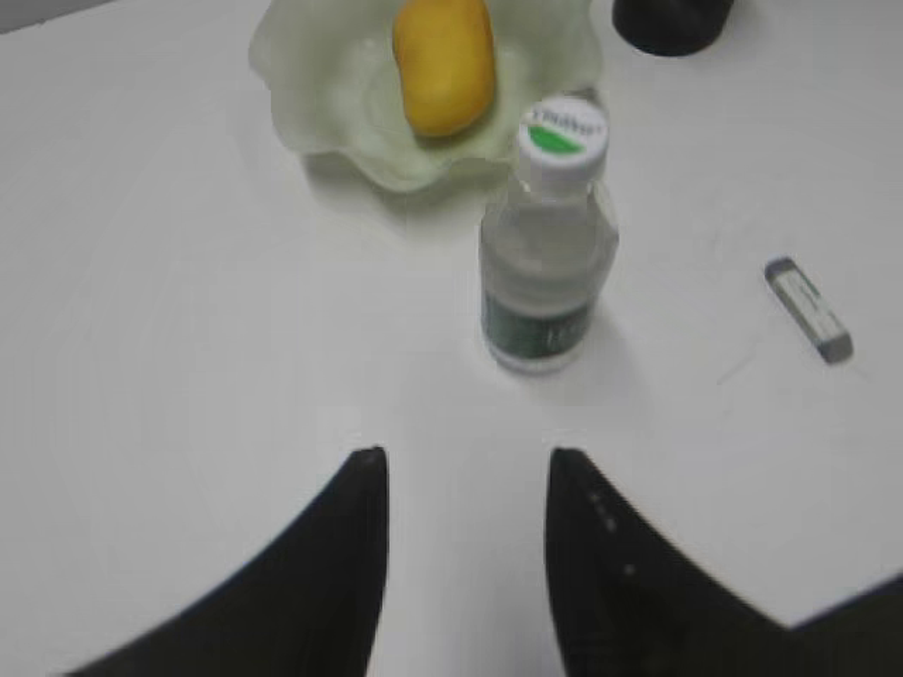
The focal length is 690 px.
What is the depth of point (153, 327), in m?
0.39
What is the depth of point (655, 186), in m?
0.42
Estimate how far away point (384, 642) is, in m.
0.32
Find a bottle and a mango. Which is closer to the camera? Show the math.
Bottle: at (546, 232), depth ≈ 25.9 cm
Mango: at (440, 35), depth ≈ 41.2 cm
Comparison: 25.9 < 41.2
Closer to the camera: bottle
